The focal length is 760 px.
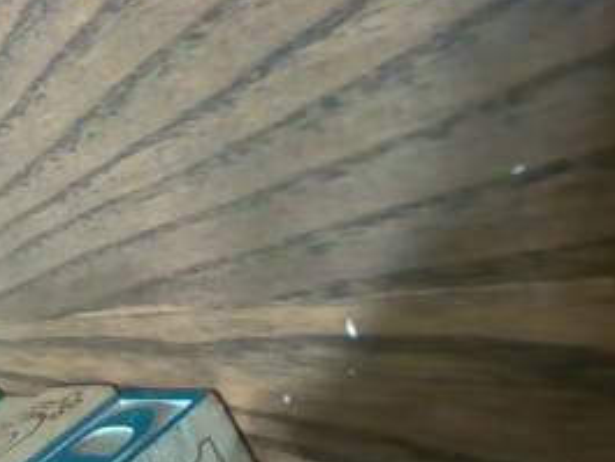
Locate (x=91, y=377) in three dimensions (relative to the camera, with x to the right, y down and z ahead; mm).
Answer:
(-40, 27, 134)

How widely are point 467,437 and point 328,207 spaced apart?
0.028 metres

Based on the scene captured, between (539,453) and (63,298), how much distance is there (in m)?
0.083

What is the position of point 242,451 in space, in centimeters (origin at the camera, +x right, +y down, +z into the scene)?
(-1.0, 3.3, 11.0)

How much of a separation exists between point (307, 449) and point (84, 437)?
0.037 meters

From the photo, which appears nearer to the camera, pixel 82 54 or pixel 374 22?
pixel 374 22

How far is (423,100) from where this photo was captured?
0.213 feet

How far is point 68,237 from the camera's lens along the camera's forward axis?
0.115 metres

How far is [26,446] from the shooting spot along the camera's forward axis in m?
0.122

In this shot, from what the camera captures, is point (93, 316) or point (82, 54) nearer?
point (82, 54)

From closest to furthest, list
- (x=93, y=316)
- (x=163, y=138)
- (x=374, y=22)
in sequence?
(x=374, y=22) → (x=163, y=138) → (x=93, y=316)

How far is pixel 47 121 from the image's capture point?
0.339 ft

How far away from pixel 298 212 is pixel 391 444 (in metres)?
0.030

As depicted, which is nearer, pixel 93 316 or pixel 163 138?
pixel 163 138

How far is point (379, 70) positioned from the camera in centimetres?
6.6

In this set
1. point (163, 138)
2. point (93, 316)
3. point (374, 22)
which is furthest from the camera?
point (93, 316)

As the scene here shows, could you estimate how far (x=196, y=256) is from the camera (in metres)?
0.096

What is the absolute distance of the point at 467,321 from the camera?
0.240ft

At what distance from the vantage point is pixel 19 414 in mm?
141

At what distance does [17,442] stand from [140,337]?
3.3 cm

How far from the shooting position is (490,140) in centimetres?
6.3

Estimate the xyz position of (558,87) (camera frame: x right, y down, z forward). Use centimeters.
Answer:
(1.8, -1.0, 5.7)

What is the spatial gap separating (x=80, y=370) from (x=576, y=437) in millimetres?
93
